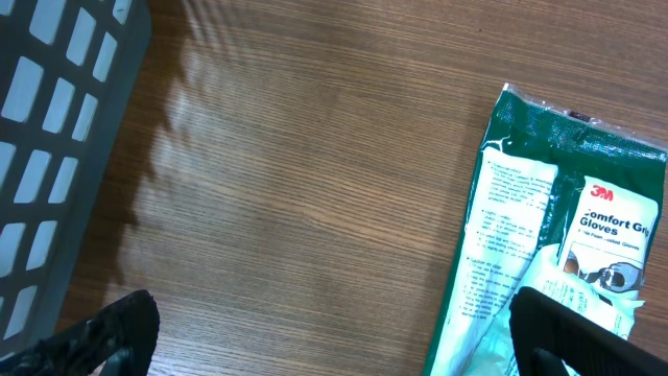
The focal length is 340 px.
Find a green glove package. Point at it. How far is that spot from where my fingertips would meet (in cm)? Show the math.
Where the fingertips would meet: pixel (332, 308), depth ≈ 9.5 cm
Green glove package: pixel (562, 215), depth ≈ 23.0 cm
Forward = object depth − fingertip depth = 23.0 − 9.5 = 13.5 cm
Right of the fingertips ≈ 15.6 cm
Down from the fingertips ≈ -1.5 cm
Distance = √(forward² + right² + down²) = √(13.5² + 15.6² + (-1.5)²) = 20.7 cm
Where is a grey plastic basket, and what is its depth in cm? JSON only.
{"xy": [73, 41], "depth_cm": 16.5}
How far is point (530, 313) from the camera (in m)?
0.083
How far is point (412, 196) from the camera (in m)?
0.242
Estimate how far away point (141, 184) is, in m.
0.238
